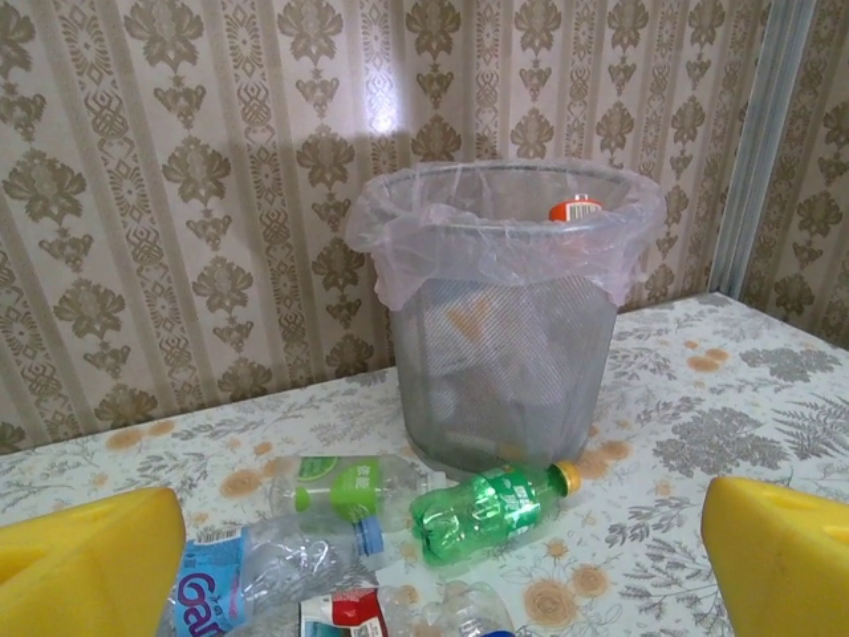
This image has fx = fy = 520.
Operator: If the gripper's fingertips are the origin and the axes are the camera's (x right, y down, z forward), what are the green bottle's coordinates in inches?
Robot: (1.8, 5.1, 13.5)
